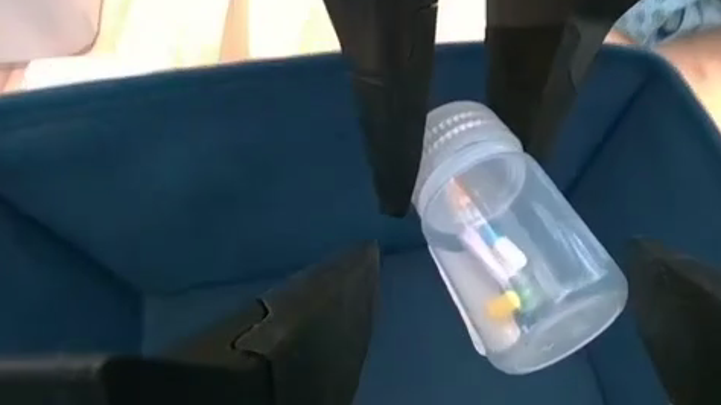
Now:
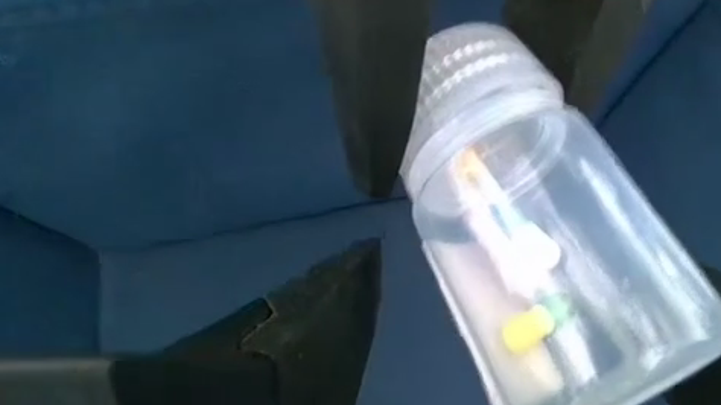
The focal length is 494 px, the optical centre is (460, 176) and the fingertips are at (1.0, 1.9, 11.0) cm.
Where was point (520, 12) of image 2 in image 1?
[495, 94]
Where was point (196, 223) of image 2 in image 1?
[229, 265]
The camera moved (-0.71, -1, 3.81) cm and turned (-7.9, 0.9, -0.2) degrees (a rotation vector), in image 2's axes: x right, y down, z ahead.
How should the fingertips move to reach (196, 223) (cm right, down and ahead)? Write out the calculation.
Match in image 1: (229, 265)
Lens distortion: small
With the camera's turn undone = (229, 265) rotated by (7.9, -0.9, 0.2) degrees = (223, 196)
Disparity in x = 223 − 196 = 27 px
Pixels from centre = 223 − 460 = -237 px
Depth = (focal length × move right − pixels from centre × move ahead) ÷ disparity = (494 × (-0.71) − (-237) × 3.81) ÷ 27 = (-350.74 − (-902.97)) ÷ 27 = 552.23 ÷ 27 = 20.5 cm
Right of the camera = (x − centre x) × depth ÷ focal length = (196 − 460) × 20.5 ÷ 494 = -11.0 cm
Down from the camera = (y − centre y) × depth ÷ focal length = (223 − 176) × 20.5 ÷ 494 = 2.0 cm
Offset = (right, down, depth) − fingertips = (-11.0, 2.0, 20.5) − (1.0, 1.9, 11.0) = (-12.0, 0.1, 9.5) cm
Would closing now pinch that exact spot? no
